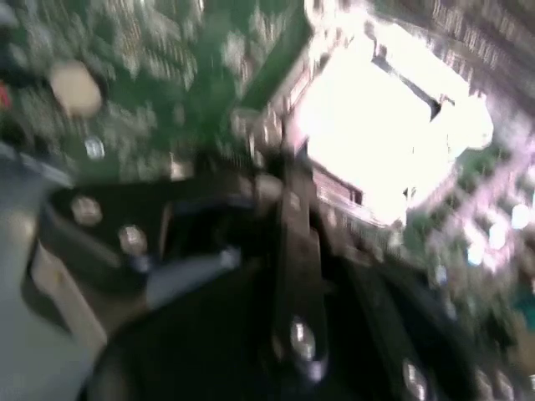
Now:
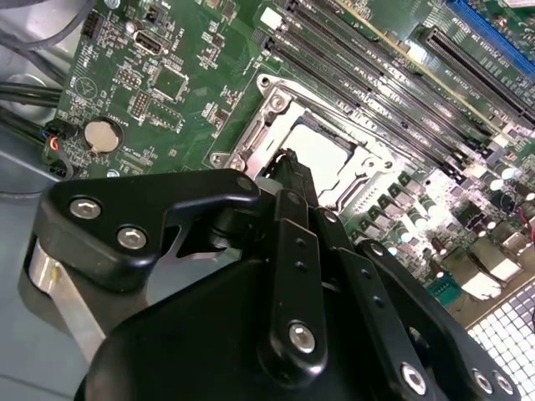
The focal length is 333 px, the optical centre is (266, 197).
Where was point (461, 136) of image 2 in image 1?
out of view
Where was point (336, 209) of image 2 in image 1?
[404, 195]
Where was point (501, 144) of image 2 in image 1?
out of view
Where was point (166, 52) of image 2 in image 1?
out of view
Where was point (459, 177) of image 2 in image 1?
out of view
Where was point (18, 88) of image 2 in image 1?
out of view
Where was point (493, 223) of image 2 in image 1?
out of view
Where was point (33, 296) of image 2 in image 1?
on the gripper
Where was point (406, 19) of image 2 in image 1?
out of view
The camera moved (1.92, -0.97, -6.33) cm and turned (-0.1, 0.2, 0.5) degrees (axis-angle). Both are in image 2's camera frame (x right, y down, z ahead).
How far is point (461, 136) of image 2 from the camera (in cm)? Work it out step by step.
Same point in image 1: out of view, so can't triangulate
Estimated depth ≈ 20.0 cm
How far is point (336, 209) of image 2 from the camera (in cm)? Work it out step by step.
Same point in image 1: (404, 195)
Lens distortion: small
Without the rotation = (404, 195) rotated by (0.1, -0.2, -0.5) degrees = (403, 193)
Shift in x = 403 − 336 = 67 px
Pixels from centre = 403 − 266 = 137 px
Depth = (focal length × move right − pixels from centre × move ahead) ÷ shift = (333 × 1.92 − 137 × (-6.33)) ÷ 67 = (639.36 − (-867.21)) ÷ 67 = 1506.57 ÷ 67 = 22.5 cm
